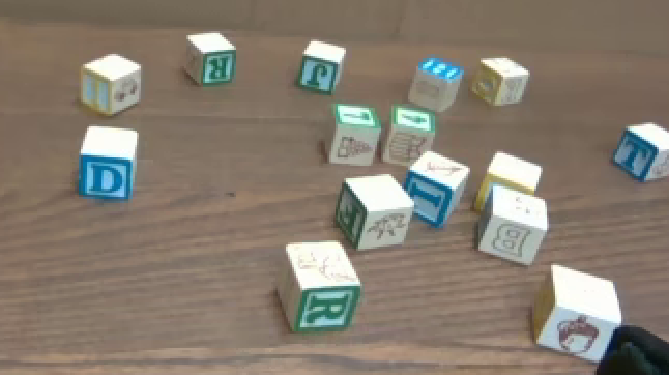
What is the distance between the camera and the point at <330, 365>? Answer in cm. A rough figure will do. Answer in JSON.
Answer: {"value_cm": 32}
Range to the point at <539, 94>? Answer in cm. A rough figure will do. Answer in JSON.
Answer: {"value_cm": 63}
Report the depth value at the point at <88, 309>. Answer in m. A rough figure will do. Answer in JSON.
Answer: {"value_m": 0.31}
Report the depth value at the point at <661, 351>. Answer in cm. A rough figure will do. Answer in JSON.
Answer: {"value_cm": 9}
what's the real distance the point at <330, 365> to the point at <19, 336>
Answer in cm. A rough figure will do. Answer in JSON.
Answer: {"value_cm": 14}
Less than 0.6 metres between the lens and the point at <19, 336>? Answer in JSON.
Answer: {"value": true}
